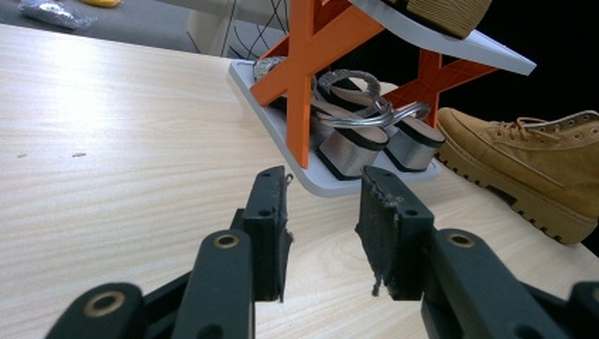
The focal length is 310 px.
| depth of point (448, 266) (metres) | 0.061 |
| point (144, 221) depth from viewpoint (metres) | 0.216 |
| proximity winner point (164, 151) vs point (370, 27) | point (370, 27) |
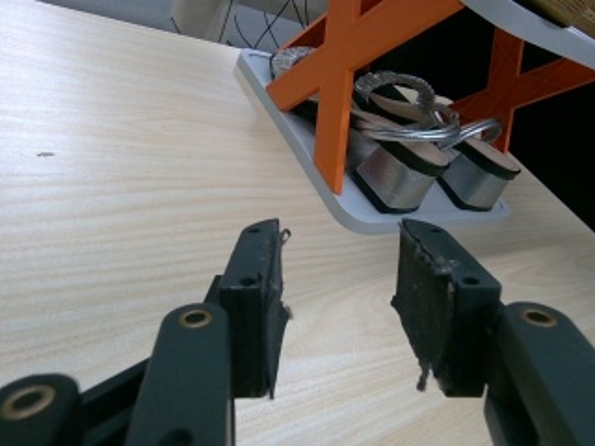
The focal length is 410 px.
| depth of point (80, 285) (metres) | 0.190 |
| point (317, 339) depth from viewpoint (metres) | 0.224 |
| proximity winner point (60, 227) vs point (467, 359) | point (467, 359) |
